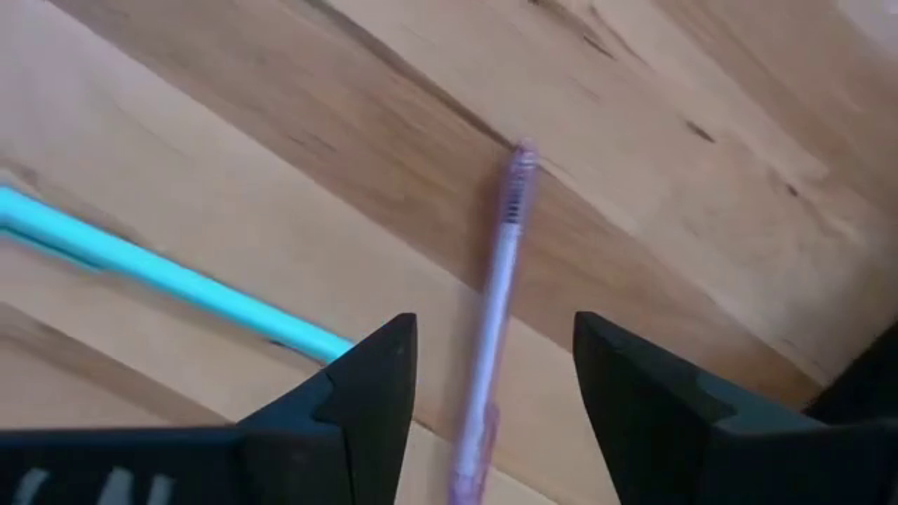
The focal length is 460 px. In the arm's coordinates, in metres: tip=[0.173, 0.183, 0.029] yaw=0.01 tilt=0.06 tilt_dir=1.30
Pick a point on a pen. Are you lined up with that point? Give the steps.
Pen: pixel (493, 309)
Going straight down, the gripper lands at: (488, 273)
Error right in the picture ≈ 0.002 m
Error up in the picture ≈ -0.013 m
Picture right, in the arm's axes = (cos(yaw), sin(yaw)) = (cos(0.01), sin(0.01)) = (1.000, 0.010)
Picture up, in the arm's axes = (-sin(yaw), cos(yaw)) = (-0.010, 1.000)
Move = error right × picture right + error up × picture up = 0.002 × (1.000, 0.010) + (-0.013) × (-0.010, 1.000) = (0.002, -0.013) m
New position = tip + move = (0.173, 0.183) + (0.002, -0.013) = (0.175, 0.170) m
Length of the move = √(0.002² + (-0.013)²) = 0.013 m
Lined up (within 0.02 m)? 0.013 < 0.02, so yes
